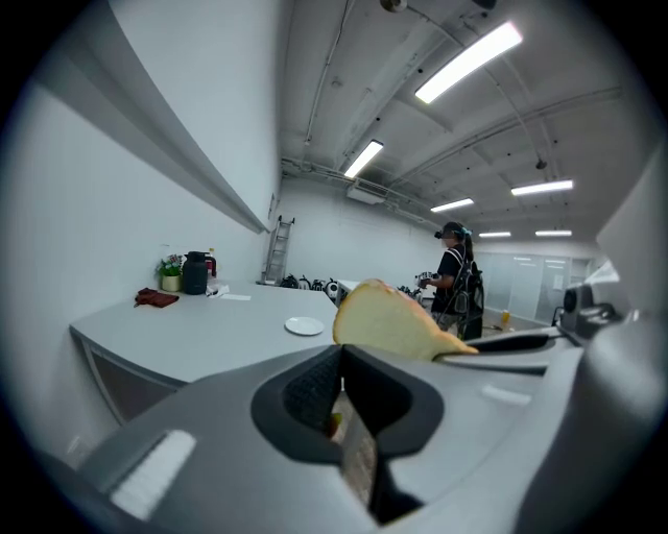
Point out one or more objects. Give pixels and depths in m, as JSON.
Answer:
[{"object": "slice", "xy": [389, 320], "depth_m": 0.127}, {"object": "plate", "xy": [303, 326], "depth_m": 0.574}]

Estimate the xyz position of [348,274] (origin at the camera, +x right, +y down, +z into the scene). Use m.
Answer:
(0.332, 0.218, 4.210)

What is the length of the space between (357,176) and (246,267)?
3.142 meters

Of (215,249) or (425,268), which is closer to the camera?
(215,249)

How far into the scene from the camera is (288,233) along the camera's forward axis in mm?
3682

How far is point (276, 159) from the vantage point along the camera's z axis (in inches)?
93.28

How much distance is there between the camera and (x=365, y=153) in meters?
2.153

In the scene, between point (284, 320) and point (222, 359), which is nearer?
point (222, 359)

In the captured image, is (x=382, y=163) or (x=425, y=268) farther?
(x=425, y=268)

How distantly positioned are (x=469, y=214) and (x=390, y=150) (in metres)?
4.241

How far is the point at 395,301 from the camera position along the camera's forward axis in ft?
0.426

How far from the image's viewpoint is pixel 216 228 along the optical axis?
3.780 ft

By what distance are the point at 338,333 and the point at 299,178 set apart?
4.414 metres

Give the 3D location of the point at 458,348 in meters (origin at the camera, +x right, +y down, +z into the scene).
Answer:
(0.088, 0.059, 0.088)

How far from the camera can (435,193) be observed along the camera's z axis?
4.155 meters

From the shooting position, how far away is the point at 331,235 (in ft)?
13.285

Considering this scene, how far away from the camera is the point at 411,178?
365.2cm

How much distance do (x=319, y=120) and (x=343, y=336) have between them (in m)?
2.981
